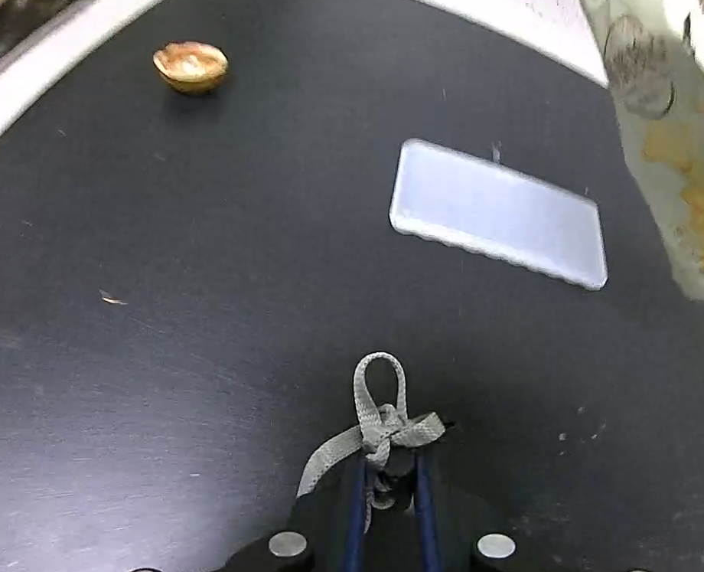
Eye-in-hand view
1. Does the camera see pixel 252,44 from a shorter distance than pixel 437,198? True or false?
false
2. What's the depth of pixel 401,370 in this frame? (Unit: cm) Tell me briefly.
About 16.6cm from the camera.
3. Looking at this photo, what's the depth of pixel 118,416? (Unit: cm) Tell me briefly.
Roughly 14.3cm.
